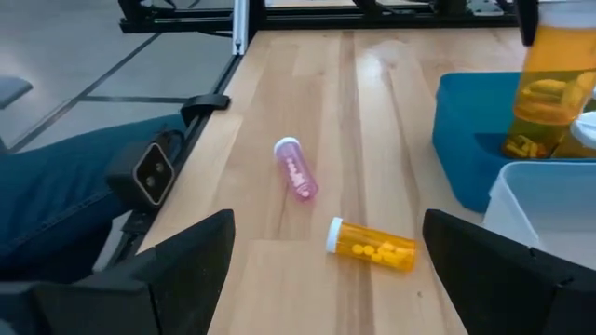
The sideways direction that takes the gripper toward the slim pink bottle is left.
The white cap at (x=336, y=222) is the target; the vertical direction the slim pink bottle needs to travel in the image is down.
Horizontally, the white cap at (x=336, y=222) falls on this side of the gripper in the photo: right
